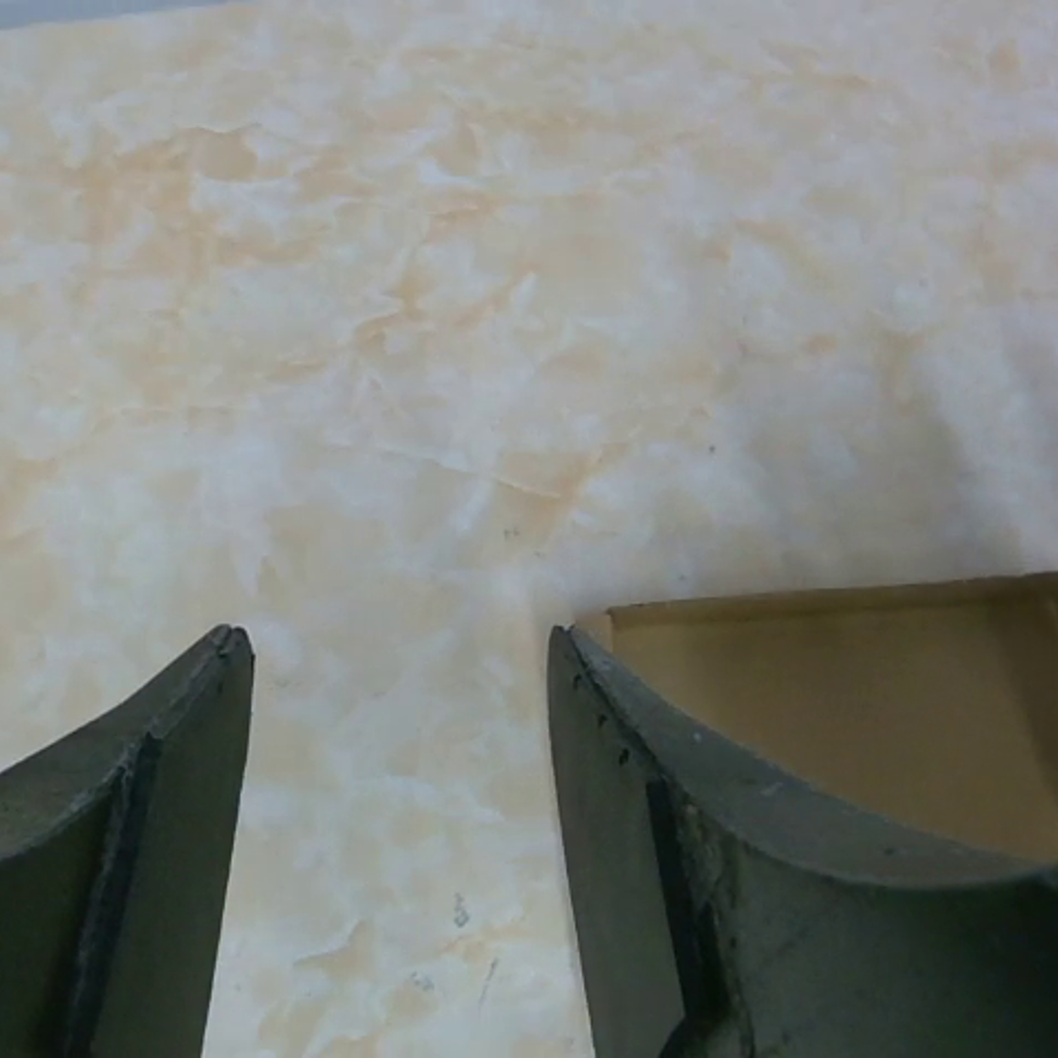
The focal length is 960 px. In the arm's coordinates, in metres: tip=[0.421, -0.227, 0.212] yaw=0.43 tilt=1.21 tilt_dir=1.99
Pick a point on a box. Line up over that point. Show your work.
Box: pixel (935, 695)
Where the gripper would land: (376, 772)
Offset right in the image ≈ 0.204 m
Offset up in the image ≈ 0.027 m
Image right, in the arm's axes = (cos(yaw), sin(yaw)) = (cos(0.43), sin(0.43)) = (0.909, 0.417)
Image up, in the arm's axes = (-sin(yaw), cos(yaw)) = (-0.417, 0.909)
Move = offset right * image right + offset up * image up = 0.204 * (0.909, 0.417) + 0.027 * (-0.417, 0.909) = (0.174, 0.110) m
Goal = tip + move = (0.421, -0.227) + (0.174, 0.110) = (0.595, -0.117) m
Length of the move = sqrt(0.174^2 + 0.110^2) = 0.206 m
Lined up before the move (within 0.02 m)? 0.206 >= 0.02, so no
